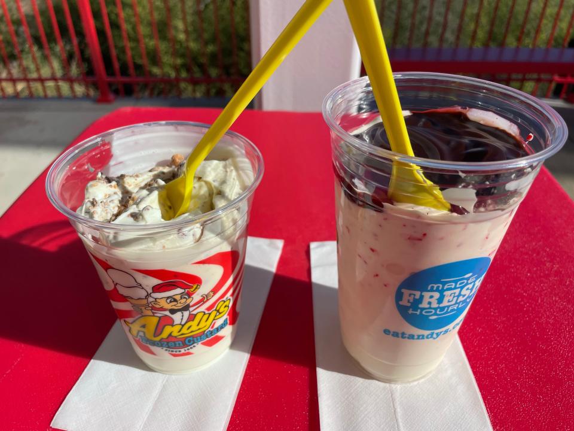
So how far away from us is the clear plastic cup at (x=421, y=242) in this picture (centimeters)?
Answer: 25cm
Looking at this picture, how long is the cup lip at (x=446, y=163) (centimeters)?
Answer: 10cm
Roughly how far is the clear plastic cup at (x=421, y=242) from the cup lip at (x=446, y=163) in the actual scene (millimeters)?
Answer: 36mm
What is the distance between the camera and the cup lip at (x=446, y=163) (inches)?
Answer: 9in
